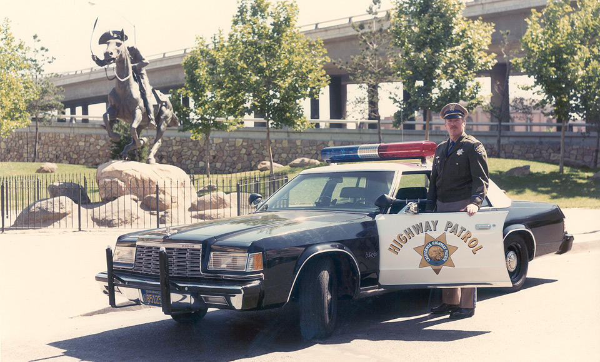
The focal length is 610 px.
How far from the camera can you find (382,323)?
6258 mm

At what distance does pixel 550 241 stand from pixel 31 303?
6657 mm

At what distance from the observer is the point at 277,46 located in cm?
2852

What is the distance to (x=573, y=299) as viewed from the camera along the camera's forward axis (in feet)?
23.2

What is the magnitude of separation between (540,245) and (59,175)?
100ft

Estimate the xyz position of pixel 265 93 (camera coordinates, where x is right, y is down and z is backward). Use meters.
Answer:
(-1.63, -4.11, -28.42)

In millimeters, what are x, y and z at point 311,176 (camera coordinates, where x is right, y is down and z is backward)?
(133, -50, -6984)

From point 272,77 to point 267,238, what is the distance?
24.2m

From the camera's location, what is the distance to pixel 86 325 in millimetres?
6559

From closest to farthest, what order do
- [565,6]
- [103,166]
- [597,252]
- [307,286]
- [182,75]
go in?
[307,286], [597,252], [103,166], [565,6], [182,75]

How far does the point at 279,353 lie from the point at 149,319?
7.21 ft

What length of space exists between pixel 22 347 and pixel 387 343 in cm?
342

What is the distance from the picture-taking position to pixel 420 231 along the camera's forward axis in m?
5.80

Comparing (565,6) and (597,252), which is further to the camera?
(565,6)

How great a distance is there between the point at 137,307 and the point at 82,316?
70cm

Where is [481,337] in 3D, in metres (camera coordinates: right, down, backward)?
(1.66, 1.43, -5.54)

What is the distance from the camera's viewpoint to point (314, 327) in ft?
17.4

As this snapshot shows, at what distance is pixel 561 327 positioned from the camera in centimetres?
582

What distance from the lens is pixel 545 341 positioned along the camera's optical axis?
5355mm

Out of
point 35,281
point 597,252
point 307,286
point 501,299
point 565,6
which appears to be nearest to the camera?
point 307,286

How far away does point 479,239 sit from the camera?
19.0ft

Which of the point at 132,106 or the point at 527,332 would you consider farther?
the point at 132,106

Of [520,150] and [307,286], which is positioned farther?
[520,150]
